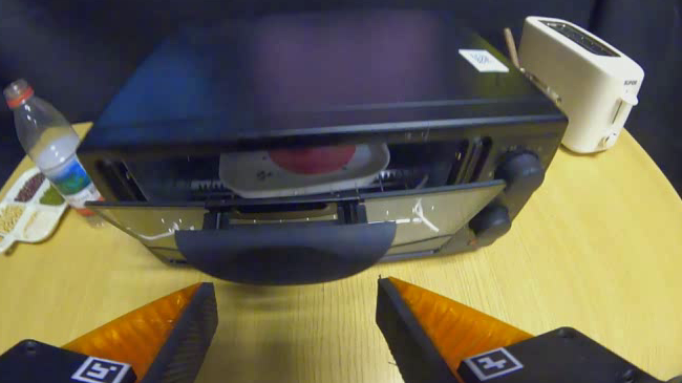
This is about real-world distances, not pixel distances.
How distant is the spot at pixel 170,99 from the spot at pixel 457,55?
About 8.5 inches.
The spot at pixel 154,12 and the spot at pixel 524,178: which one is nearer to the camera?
The spot at pixel 524,178.
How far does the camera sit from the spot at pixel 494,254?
About 12.5 inches.
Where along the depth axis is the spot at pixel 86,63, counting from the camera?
About 19.8 inches.
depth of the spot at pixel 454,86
About 8.1 inches.
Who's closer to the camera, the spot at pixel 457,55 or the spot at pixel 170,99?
The spot at pixel 170,99.
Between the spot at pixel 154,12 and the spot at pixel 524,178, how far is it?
About 24.8 inches.
